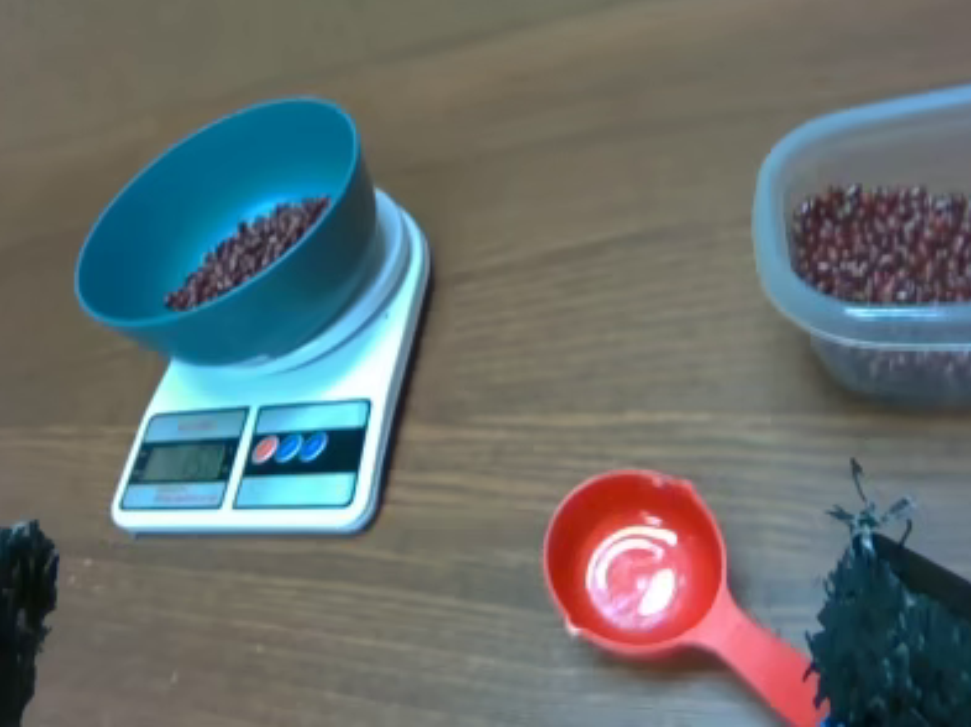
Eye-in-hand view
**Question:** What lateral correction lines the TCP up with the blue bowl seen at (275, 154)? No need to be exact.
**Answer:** To be in line with the blue bowl seen at (275, 154), the fingertips should slide 0.11 m left.

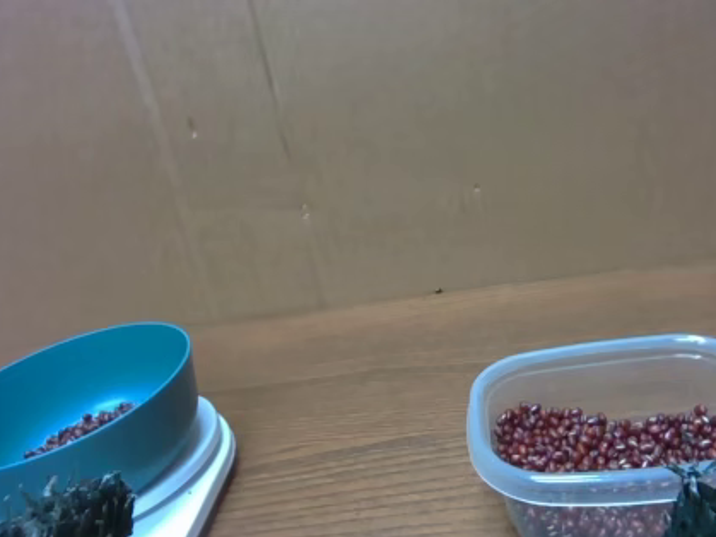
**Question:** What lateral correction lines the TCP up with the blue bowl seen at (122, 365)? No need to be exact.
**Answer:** To be in line with the blue bowl seen at (122, 365), the fingertips should slide 0.23 m left.

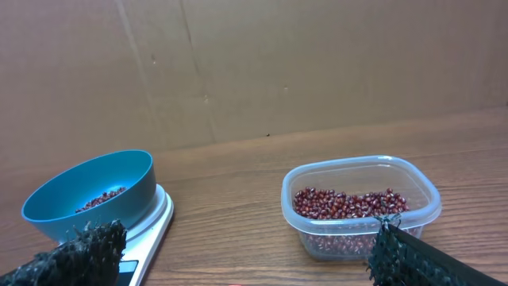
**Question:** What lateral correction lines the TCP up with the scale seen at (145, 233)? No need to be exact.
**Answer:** To be in line with the scale seen at (145, 233), the fingertips should slide 0.15 m left.

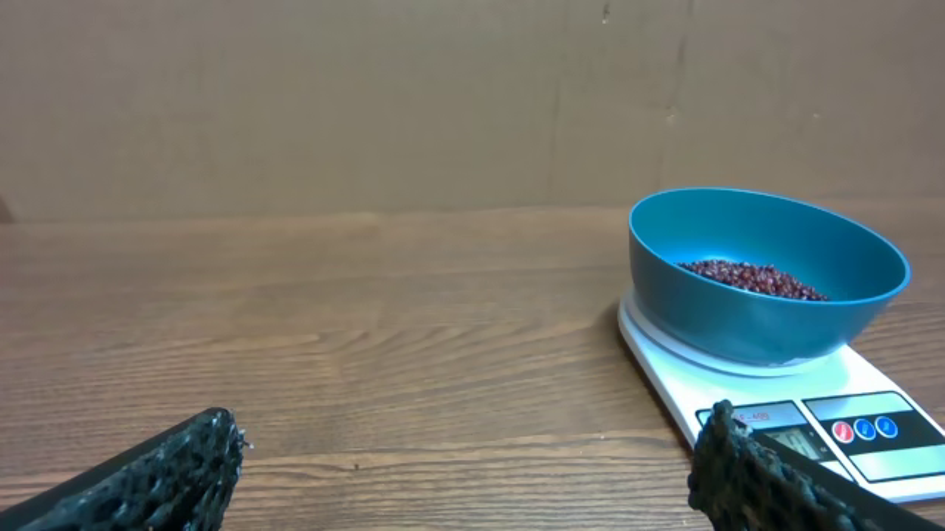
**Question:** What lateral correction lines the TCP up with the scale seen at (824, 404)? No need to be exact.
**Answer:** To be in line with the scale seen at (824, 404), the fingertips should slide 0.22 m right.

